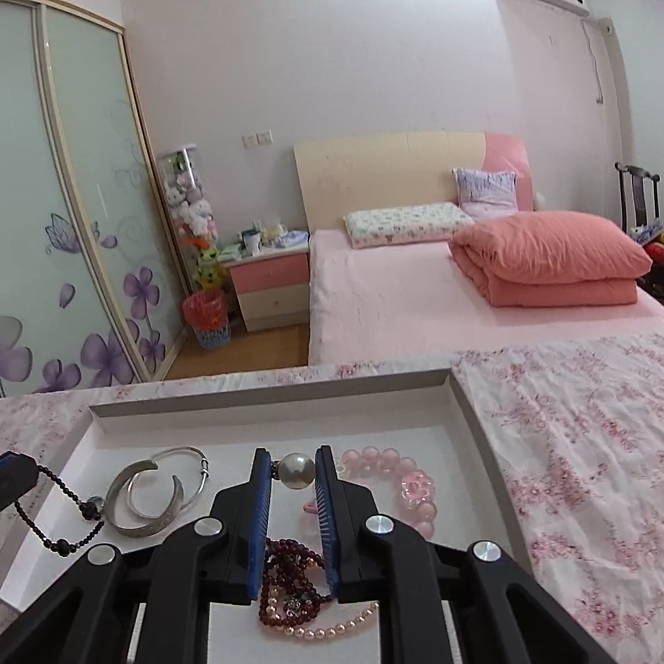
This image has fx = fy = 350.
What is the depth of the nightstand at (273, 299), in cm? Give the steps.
Actual size ≈ 45.0 cm
Opposite edges: (265, 250), (278, 326)
Size in pixels = √((278 − 265)² + (326 − 250)²) = 77 px
Depth = focal length × actual size / size in pixels = 350 × 45.0 / 77 = 204.5 cm
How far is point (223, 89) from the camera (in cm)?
158.7
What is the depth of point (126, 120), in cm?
152.8
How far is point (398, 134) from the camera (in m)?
1.65
